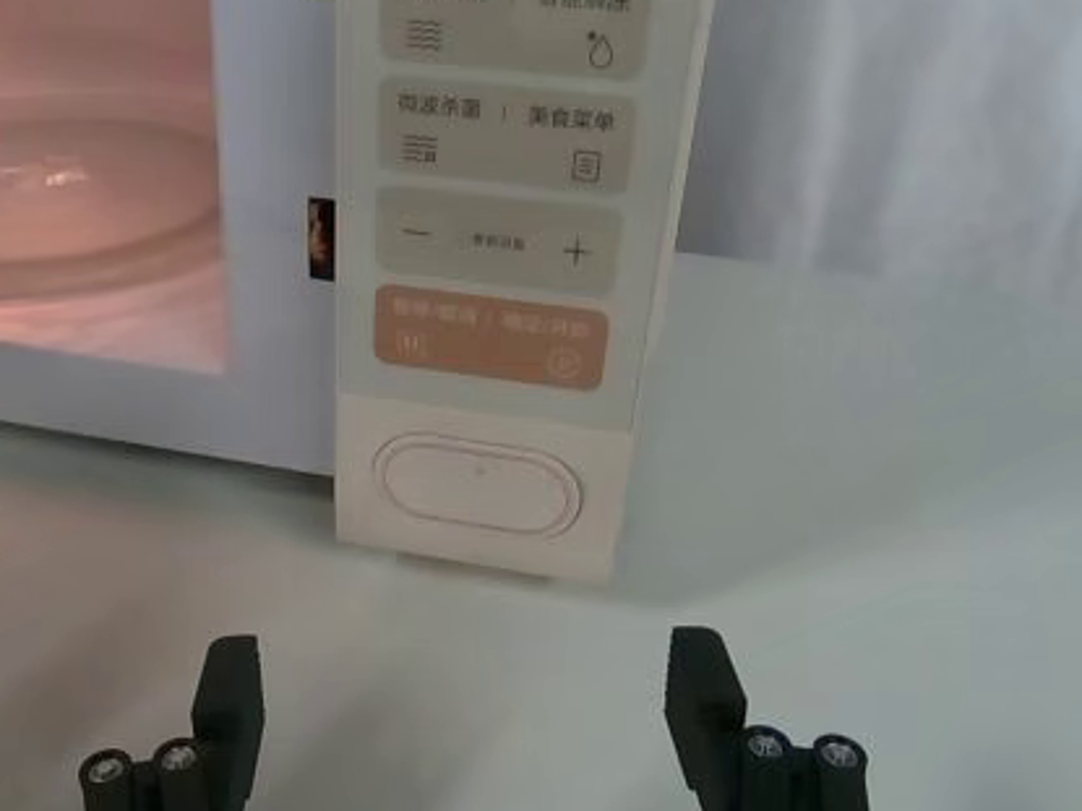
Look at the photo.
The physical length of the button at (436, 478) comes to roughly two inches.
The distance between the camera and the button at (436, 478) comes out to eleven inches.
